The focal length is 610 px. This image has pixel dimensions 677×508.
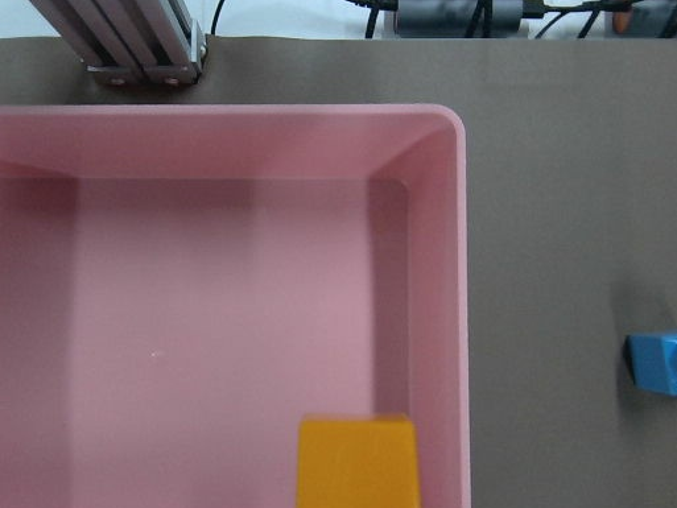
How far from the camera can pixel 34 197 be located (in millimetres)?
330

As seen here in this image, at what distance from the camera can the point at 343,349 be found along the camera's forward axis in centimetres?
32.7

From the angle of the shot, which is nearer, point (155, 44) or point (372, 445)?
point (372, 445)

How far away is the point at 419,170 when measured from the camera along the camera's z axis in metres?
0.30

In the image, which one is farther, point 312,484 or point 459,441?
point 459,441

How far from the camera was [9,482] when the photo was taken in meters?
0.31

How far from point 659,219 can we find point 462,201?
0.16 meters

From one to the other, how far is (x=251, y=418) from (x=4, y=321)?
0.14 meters

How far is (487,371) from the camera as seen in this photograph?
0.33 meters

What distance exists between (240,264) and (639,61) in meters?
0.25

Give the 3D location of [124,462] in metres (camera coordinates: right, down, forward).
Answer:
(-0.113, 0.110, 0.314)

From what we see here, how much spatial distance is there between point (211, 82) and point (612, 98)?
8.85 inches

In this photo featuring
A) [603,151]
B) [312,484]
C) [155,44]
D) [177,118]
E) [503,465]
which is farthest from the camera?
[603,151]

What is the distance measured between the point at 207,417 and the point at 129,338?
60 mm

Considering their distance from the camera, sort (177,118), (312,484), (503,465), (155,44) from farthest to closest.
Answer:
(503,465), (155,44), (177,118), (312,484)

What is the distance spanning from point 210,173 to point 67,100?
0.311 ft

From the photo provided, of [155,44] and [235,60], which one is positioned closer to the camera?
[155,44]

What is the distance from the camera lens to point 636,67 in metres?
0.35

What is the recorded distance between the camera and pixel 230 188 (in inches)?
13.21

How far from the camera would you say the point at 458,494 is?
0.24 meters

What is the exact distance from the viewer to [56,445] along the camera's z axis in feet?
1.03

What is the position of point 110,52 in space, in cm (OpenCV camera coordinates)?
(-11.2, -9.9, 29.7)

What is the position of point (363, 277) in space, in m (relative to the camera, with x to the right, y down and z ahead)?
(0.014, 0.013, 0.332)
